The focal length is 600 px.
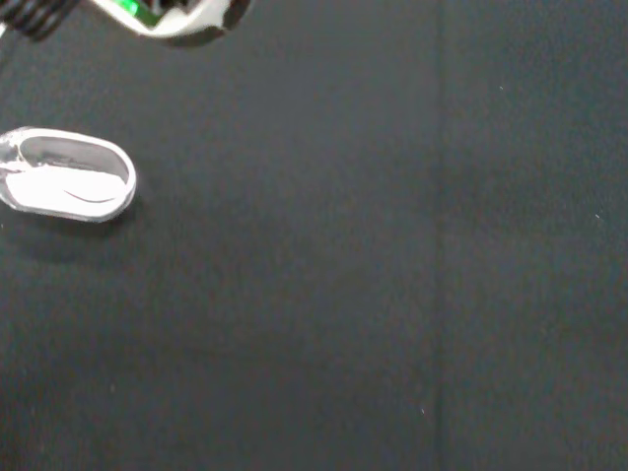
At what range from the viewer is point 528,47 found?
1.183 ft

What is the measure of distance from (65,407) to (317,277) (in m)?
0.110

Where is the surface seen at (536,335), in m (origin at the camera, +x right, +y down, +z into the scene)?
(0.095, 0.043, 0.257)

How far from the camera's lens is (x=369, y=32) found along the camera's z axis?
0.353m

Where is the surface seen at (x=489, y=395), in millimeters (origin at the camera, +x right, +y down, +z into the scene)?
(70, 64, 240)

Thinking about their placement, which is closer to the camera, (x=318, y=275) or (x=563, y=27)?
(x=318, y=275)

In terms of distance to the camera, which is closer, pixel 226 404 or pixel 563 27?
pixel 226 404

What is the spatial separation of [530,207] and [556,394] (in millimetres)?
94

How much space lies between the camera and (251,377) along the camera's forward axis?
234mm

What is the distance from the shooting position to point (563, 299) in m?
0.268

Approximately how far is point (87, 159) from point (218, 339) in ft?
0.337

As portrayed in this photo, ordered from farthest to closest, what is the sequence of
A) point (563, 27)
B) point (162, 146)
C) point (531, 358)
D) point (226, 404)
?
point (563, 27) > point (162, 146) > point (531, 358) > point (226, 404)

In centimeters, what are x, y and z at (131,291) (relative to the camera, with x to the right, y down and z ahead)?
(-7.5, 2.3, 24.8)

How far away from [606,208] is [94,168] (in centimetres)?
24.5

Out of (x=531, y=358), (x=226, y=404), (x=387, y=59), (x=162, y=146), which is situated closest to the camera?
(x=226, y=404)

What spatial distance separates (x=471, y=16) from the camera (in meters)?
0.371

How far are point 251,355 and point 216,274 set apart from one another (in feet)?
0.130

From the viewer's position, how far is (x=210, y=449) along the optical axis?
218mm

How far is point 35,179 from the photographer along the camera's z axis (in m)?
0.264

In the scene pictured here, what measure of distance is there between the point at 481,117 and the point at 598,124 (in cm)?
6.6

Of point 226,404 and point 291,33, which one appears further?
point 291,33

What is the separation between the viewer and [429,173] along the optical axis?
300mm

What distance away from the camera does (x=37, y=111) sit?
294 mm
